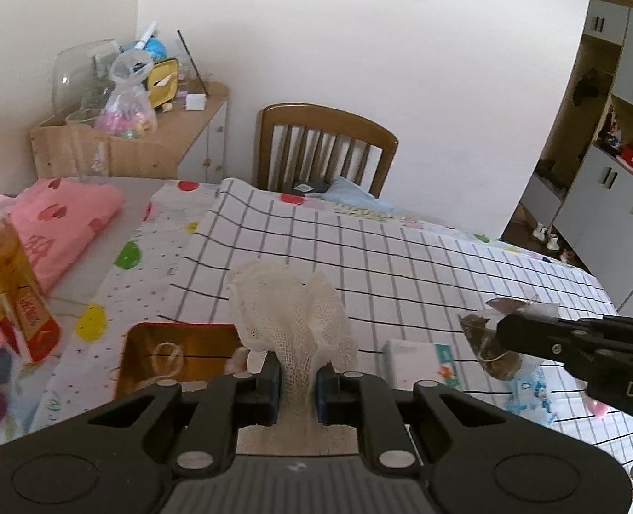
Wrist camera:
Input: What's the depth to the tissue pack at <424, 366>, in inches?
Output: 13.9 inches
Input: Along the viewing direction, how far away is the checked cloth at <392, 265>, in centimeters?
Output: 51.7 centimeters
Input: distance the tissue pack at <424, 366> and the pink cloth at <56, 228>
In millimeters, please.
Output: 530 millimeters
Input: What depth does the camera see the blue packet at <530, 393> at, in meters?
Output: 0.355 meters
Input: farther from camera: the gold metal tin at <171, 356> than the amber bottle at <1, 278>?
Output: yes
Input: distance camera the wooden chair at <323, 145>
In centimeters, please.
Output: 115.7 centimeters
